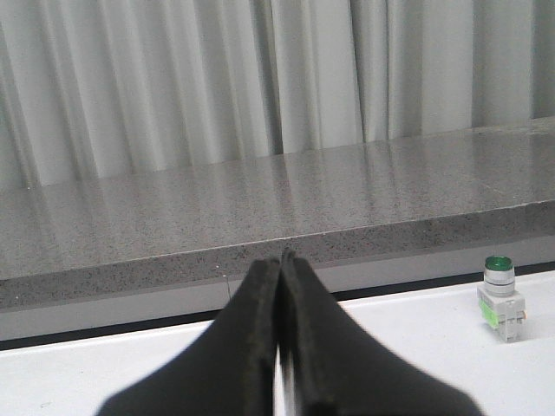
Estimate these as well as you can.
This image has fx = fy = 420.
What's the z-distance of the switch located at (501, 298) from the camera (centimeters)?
42.2 cm
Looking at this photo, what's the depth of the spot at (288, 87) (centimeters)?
109.1 cm
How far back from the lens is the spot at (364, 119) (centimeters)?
113.6 cm
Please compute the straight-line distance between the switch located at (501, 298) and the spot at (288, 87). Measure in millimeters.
787 mm
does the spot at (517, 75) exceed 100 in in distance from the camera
Nope
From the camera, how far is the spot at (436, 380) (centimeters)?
6.6 cm
